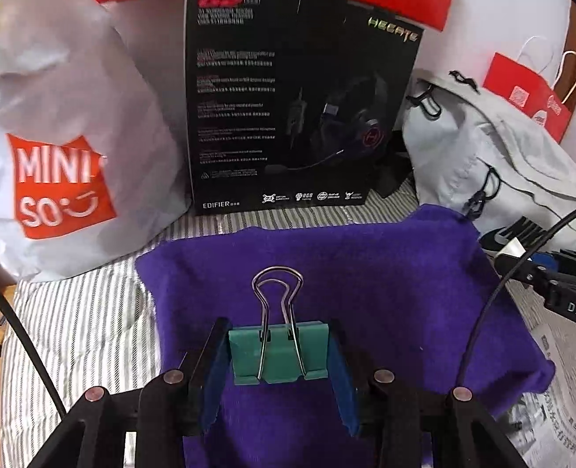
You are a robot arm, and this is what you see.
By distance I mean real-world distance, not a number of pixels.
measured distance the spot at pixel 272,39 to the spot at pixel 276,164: 125 mm
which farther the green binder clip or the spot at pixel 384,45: The spot at pixel 384,45
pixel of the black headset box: 295,95
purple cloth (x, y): 370,285
